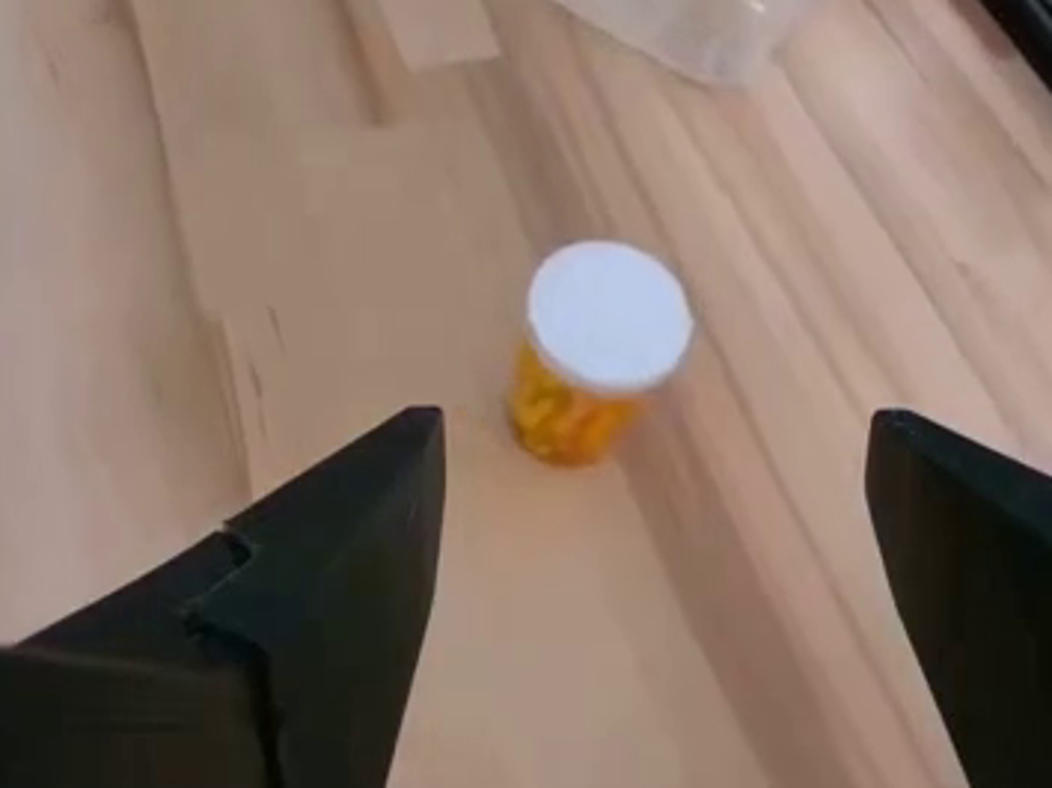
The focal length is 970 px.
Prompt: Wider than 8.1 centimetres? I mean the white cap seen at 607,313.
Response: No.

